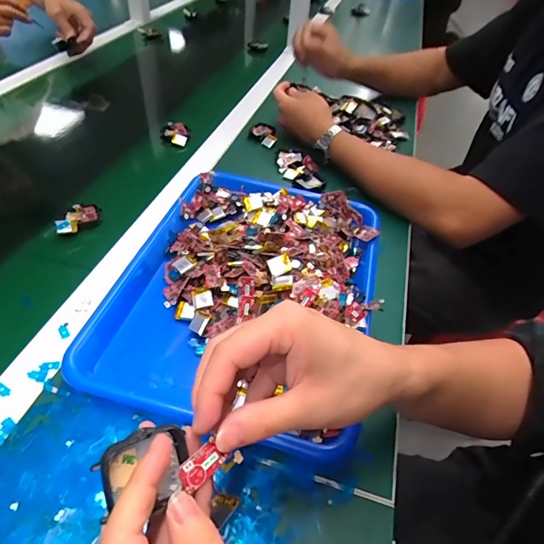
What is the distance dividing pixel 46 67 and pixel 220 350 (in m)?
0.830

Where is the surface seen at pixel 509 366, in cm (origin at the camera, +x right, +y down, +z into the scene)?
(19.5, 7.7, 32.3)

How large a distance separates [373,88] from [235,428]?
75.5cm

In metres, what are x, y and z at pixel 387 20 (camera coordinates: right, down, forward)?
(0.434, -0.943, 1.478)

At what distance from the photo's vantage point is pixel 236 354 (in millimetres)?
217

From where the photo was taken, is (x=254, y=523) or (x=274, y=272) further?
(x=274, y=272)

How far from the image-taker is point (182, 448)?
21.2 cm

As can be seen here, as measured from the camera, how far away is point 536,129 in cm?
45.2

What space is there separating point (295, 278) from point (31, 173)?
1.306 meters

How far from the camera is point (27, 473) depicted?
290 mm

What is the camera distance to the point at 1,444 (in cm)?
30.3

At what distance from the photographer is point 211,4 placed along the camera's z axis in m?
1.292

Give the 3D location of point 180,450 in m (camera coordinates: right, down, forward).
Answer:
(-0.049, 0.096, 0.212)

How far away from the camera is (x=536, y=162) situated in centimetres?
45.8

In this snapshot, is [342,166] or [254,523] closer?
[254,523]

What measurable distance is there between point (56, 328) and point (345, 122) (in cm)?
56.4

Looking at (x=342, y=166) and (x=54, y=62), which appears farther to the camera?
(x=54, y=62)

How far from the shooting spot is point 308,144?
0.619 metres

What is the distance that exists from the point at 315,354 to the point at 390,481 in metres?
0.161

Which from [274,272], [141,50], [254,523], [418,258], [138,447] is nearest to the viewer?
[138,447]

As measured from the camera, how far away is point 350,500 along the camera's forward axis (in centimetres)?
30.0

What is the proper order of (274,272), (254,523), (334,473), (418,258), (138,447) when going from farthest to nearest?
1. (418,258)
2. (274,272)
3. (334,473)
4. (254,523)
5. (138,447)

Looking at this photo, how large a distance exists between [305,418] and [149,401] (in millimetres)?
151
